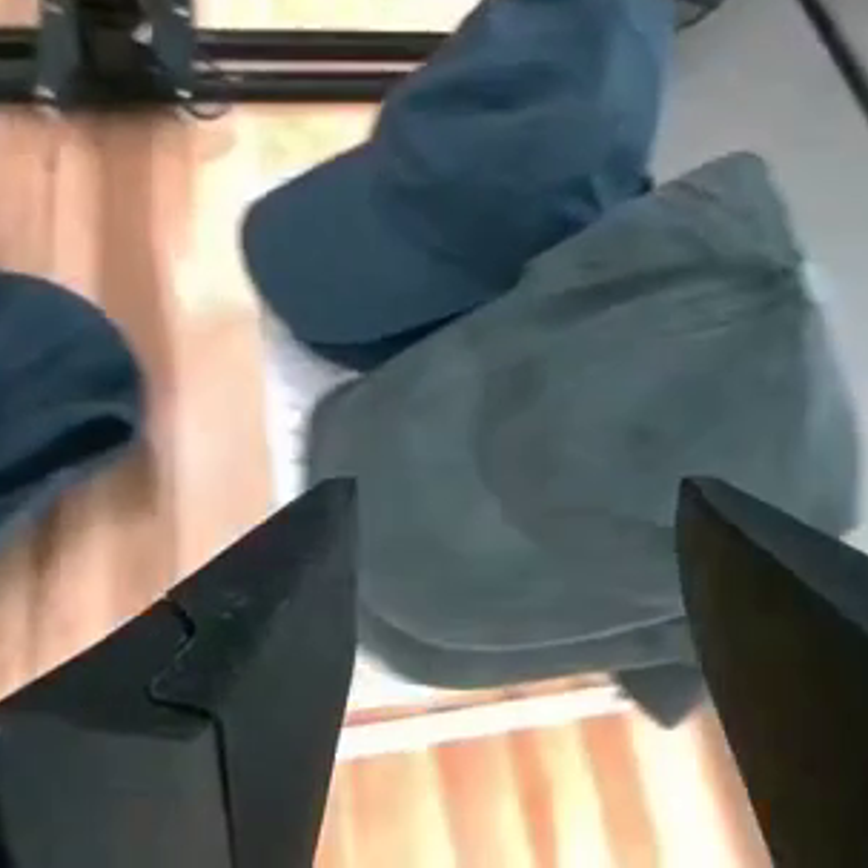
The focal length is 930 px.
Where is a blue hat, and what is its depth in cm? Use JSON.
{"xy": [399, 236], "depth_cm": 46.2}
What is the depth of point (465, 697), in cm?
54.8
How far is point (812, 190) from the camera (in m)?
2.157
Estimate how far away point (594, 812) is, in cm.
52.3
